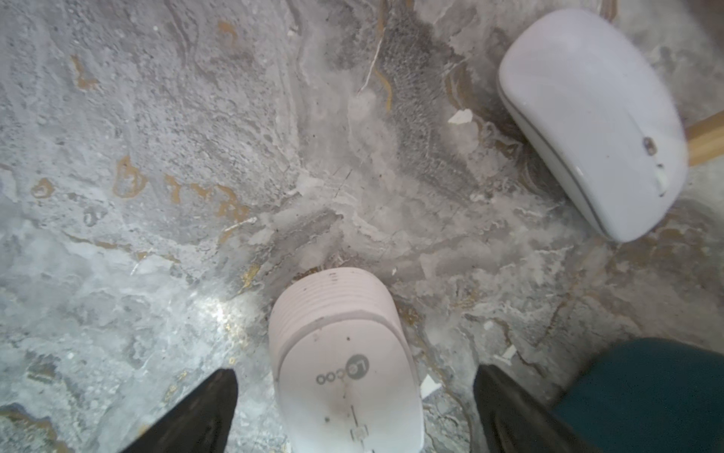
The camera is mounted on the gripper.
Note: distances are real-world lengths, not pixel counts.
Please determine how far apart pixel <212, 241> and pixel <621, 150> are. 7.1 in
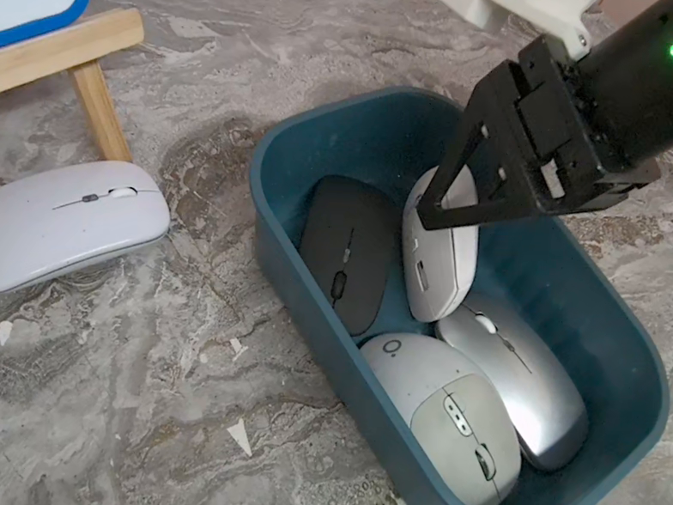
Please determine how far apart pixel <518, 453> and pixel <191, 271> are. 8.1 in
